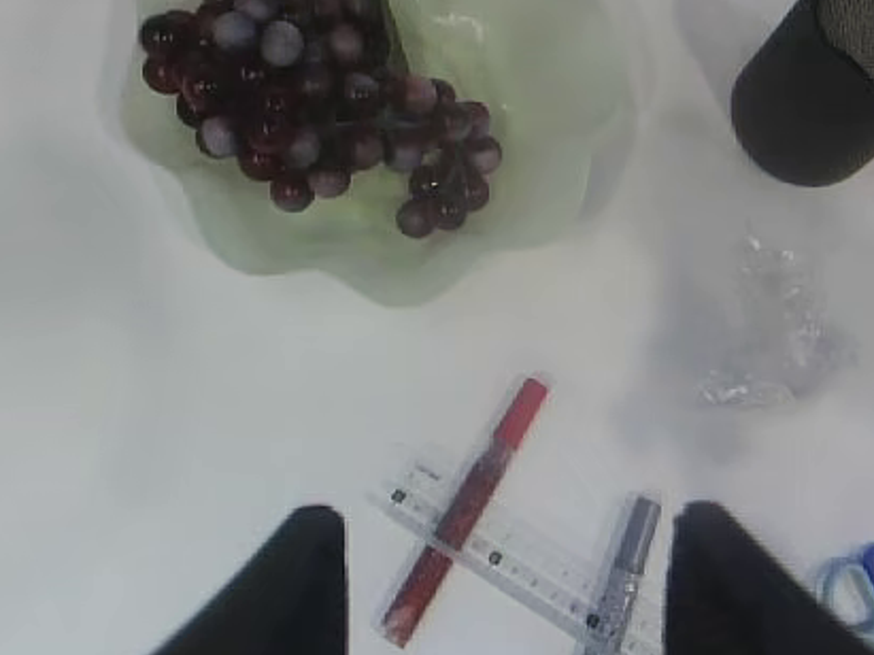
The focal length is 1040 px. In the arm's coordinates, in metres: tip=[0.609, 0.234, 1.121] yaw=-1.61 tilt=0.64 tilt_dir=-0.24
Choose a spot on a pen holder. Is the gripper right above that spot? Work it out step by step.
Pen holder: at (866, 58)
Spot straight below the gripper: (379, 578)
Gap right in the picture ≈ 0.215 m
Gap up in the picture ≈ 0.237 m
Picture right, in the arm's axes = (cos(yaw), sin(yaw)) = (cos(-1.61), sin(-1.61)) = (-0.039, -0.999)
Picture up, in the arm's axes = (-sin(yaw), cos(yaw)) = (0.999, -0.039)
Move = gap right × picture right + gap up × picture up = 0.215 × (-0.039, -0.999) + 0.237 × (0.999, -0.039) = (0.228, -0.224) m
New position = tip + move = (0.609, 0.234) + (0.228, -0.224) = (0.837, 0.010) m
Distance to move = √(0.228² + (-0.224)²) = 0.320 m
Lined up (within 0.02 m)? 0.320 ≥ 0.02, so no
